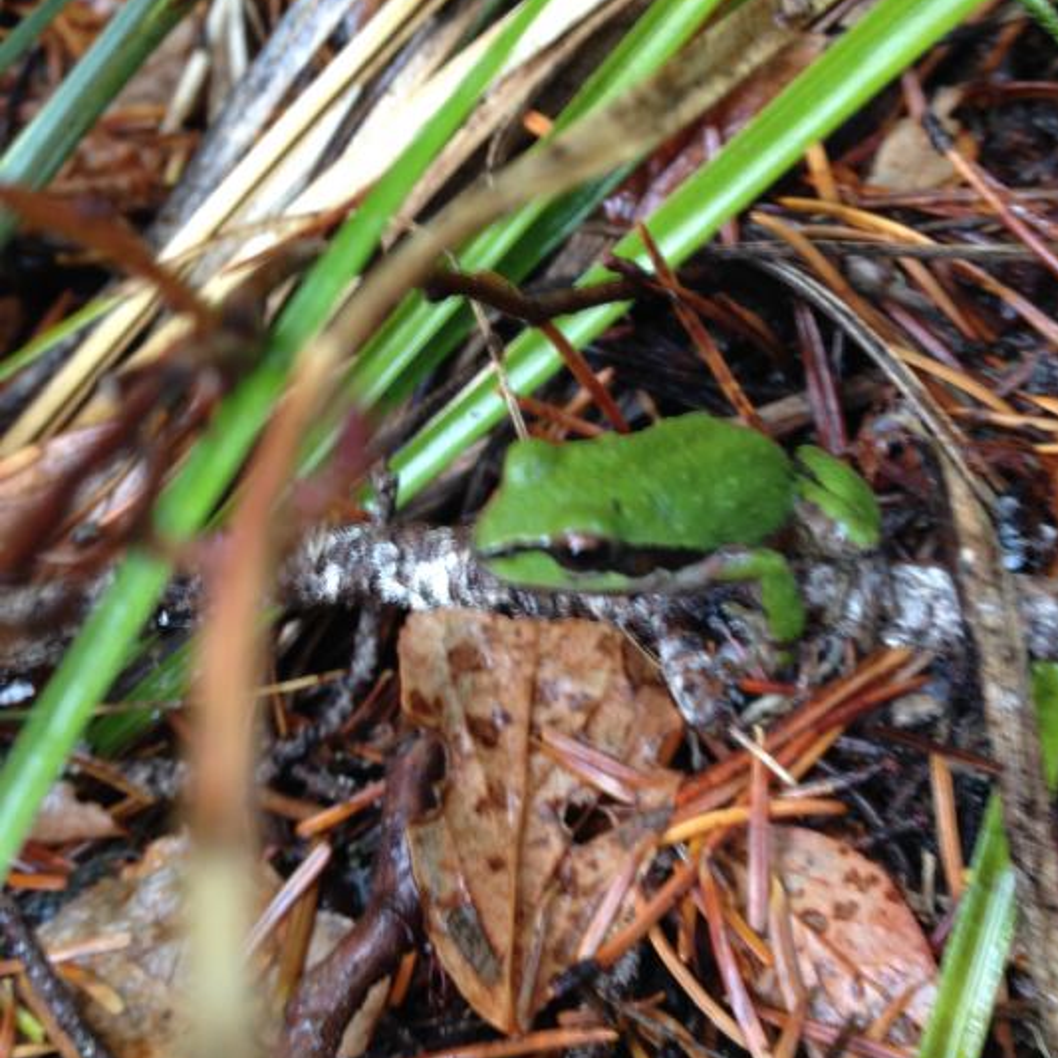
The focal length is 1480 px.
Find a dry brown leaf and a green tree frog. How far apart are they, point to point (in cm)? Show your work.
Dry brown leaf: pixel (521, 796), depth ≈ 14.9 cm
Green tree frog: pixel (669, 513), depth ≈ 14.8 cm
Gap in the image plane ≈ 3.2 cm
Depth gap = 14.9 − 14.8 = 0.1 cm
Distance = √(gap in the image plane² + depth gap²) = √(3.2² + 0.1²) = 3.2 cm
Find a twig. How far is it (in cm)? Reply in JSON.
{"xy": [354, 953], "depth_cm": 14.1}
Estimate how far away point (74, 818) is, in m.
0.155
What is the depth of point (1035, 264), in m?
0.163
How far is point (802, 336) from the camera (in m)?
0.164
